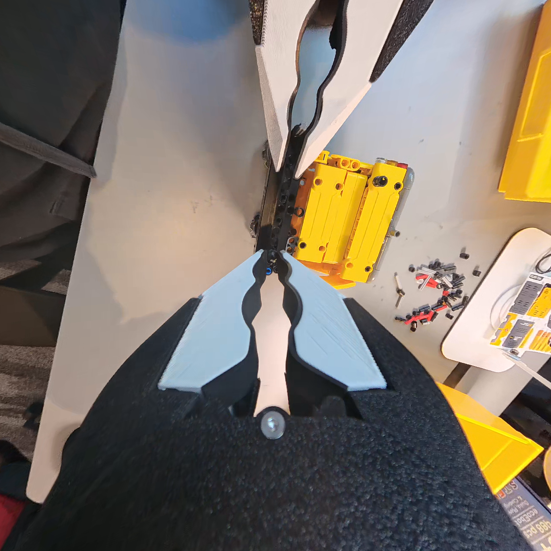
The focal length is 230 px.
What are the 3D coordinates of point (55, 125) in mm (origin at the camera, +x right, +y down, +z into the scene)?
(-173, -119, 182)

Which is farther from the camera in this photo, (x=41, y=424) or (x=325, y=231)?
(x=41, y=424)

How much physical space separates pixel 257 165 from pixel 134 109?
127 millimetres

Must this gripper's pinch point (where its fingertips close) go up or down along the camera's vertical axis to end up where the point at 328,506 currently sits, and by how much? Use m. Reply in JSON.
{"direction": "down", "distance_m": 0.055}

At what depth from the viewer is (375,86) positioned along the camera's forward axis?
246mm

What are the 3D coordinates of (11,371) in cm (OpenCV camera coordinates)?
(-116.6, 42.6, 102.2)

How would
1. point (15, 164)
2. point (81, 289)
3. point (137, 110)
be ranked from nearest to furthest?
point (15, 164) < point (137, 110) < point (81, 289)

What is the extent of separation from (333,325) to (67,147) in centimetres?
27.2

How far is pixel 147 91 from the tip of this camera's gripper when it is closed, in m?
0.213

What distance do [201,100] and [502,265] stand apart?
44.6 centimetres

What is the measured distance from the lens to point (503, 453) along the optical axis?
35.7 cm

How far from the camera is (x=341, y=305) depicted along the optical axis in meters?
0.092

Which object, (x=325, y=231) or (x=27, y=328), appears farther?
(x=27, y=328)

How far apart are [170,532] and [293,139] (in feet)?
0.580

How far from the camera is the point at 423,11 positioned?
10.8 centimetres

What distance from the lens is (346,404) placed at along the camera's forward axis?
0.061 metres

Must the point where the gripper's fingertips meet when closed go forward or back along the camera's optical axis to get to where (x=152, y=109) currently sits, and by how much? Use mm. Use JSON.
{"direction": "forward", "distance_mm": 73}

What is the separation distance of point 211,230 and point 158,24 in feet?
0.607

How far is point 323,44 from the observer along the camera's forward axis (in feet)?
0.748

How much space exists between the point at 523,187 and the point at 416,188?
0.106 m

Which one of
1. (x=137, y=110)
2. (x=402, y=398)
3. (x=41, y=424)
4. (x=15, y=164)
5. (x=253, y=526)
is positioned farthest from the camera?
(x=41, y=424)

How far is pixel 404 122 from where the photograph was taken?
26.1cm

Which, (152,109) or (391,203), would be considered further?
(152,109)

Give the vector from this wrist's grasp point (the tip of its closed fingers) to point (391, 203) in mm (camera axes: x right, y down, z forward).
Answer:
(86, -39, 18)

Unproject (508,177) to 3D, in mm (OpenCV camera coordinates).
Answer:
(282, -118, 280)

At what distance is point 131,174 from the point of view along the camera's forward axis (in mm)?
241

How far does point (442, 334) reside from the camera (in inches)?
14.55
